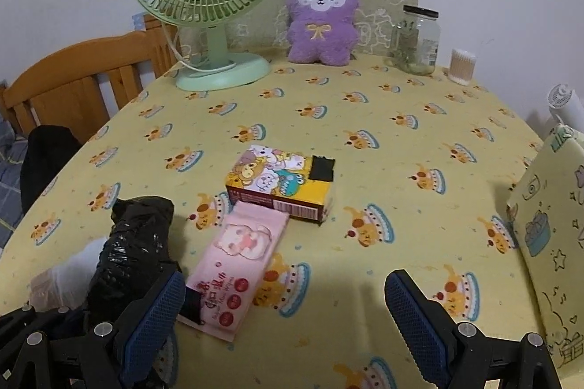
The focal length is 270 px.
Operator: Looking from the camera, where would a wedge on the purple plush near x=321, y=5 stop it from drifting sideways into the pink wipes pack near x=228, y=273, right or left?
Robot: left
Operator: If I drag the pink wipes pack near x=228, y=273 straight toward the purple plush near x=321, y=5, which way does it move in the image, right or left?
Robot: right
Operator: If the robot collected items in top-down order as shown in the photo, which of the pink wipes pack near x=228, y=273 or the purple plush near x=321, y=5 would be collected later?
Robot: the pink wipes pack
